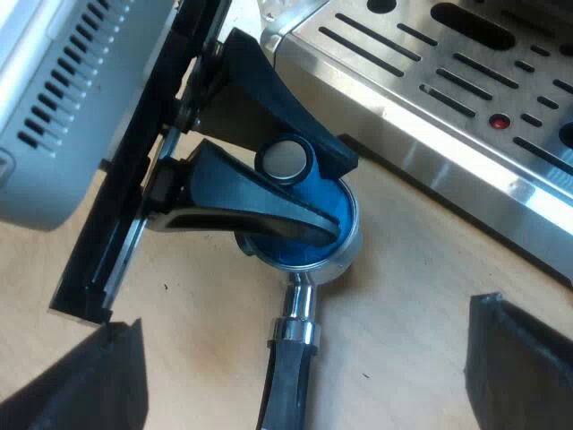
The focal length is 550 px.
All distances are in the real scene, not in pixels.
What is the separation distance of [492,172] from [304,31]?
0.485 ft

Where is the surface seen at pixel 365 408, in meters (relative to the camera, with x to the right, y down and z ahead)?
(0.037, 0.095, 0.284)

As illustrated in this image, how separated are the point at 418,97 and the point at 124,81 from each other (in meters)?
0.21

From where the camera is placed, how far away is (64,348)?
320mm

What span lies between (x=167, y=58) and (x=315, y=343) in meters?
0.15

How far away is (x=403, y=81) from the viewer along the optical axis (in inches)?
12.47

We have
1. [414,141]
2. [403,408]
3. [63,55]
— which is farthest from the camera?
[414,141]

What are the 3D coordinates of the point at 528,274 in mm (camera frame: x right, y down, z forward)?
(131, 28, 309)

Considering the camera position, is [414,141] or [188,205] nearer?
[188,205]

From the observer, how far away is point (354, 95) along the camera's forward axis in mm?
321

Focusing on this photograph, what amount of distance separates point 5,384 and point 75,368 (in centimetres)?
27.8

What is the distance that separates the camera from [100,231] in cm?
18.6

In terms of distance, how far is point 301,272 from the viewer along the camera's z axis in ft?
0.86

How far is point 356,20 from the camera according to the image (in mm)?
345

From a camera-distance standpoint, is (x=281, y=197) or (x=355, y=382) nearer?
(x=281, y=197)

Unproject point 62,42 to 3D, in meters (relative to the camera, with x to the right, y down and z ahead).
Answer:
(-0.056, -0.044, 0.132)

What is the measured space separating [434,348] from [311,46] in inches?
7.61

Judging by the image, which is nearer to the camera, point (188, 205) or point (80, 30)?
point (80, 30)

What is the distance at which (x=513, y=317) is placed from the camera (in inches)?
3.53

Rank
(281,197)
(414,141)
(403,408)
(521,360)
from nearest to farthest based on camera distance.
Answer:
(521,360)
(281,197)
(403,408)
(414,141)

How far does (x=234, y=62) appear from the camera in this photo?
20.7 cm

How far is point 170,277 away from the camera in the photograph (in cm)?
33.5

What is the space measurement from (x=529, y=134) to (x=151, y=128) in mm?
199
